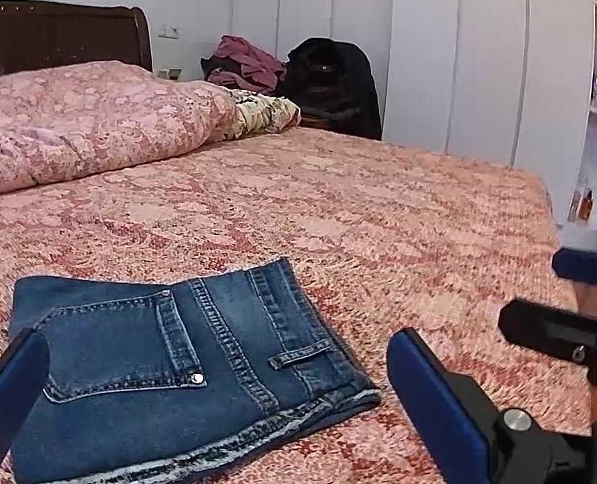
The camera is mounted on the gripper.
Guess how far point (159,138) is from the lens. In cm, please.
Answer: 96.1 centimetres
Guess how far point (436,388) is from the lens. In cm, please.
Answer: 9.0 centimetres
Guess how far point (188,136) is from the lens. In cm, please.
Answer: 104.0 centimetres
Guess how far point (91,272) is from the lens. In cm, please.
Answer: 43.9 centimetres
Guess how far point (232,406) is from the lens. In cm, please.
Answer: 26.2 centimetres
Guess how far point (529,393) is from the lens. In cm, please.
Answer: 31.8 centimetres
